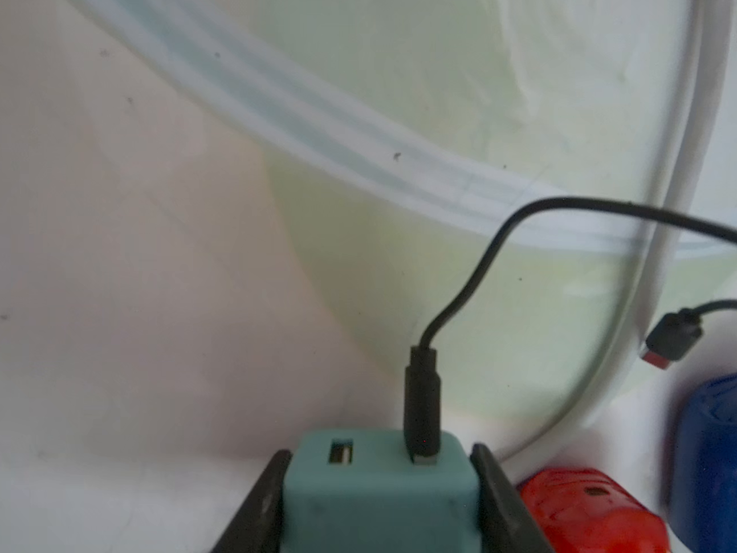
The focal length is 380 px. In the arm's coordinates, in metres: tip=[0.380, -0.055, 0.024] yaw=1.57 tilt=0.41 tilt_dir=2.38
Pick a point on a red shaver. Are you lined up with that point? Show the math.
Red shaver: at (599, 528)
Spot straight below the gripper: (382, 472)
Offset right in the image ≈ 0.062 m
Offset up in the image ≈ -0.026 m
Image right, in the arm's axes = (cos(yaw), sin(yaw)) = (cos(1.57), sin(1.57)) = (0.001, 1.000)
Image up, in the arm's axes = (-sin(yaw), cos(yaw)) = (-1.000, 0.001)
Move = offset right × image right + offset up × image up = 0.062 × (0.001, 1.000) + (-0.026) × (-1.000, 0.001) = (0.026, 0.062) m
New position = tip + move = (0.380, -0.055) + (0.026, 0.062) = (0.406, 0.007) m
Distance to move = √(0.026² + 0.062²) = 0.067 m
Lined up (within 0.02 m)? 0.067 ≥ 0.02, so no
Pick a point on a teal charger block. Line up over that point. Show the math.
Teal charger block: at (379, 516)
Spot straight below the gripper: (382, 472)
Offset right in the image ≈ -0.007 m
Offset up in the image ≈ 0.008 m (as if seen from straight overhead; perspective puts the point's pixel below the landing spot)
Image right, in the arm's axes = (cos(yaw), sin(yaw)) = (cos(1.57), sin(1.57)) = (0.001, 1.000)
Image up, in the arm's axes = (-sin(yaw), cos(yaw)) = (-1.000, 0.001)
Move = offset right × image right + offset up × image up = -0.007 × (0.001, 1.000) + 0.008 × (-1.000, 0.001) = (-0.008, -0.007) m
New position = tip + move = (0.380, -0.055) + (-0.008, -0.007) = (0.372, -0.062) m
Distance to move = √((-0.008)² + (-0.007)²) = 0.011 m
Already lined up (within 0.02 m)? 0.011 < 0.02, so yes
